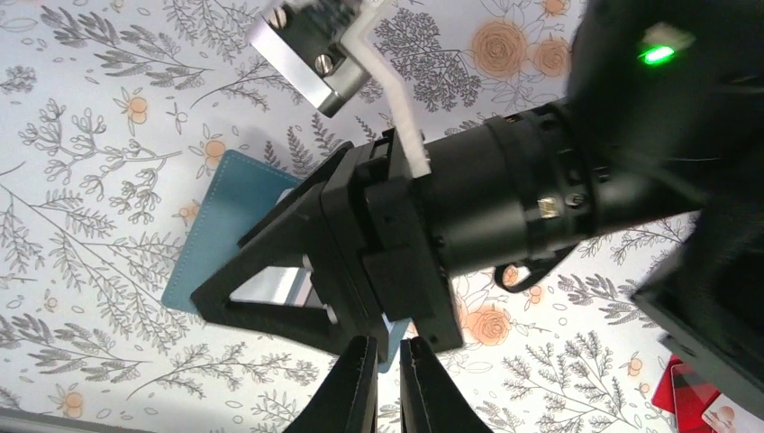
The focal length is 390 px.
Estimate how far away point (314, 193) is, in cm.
12.7
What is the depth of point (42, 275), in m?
0.258
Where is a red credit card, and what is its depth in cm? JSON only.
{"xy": [695, 392], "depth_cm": 29.5}
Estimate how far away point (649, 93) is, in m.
0.084
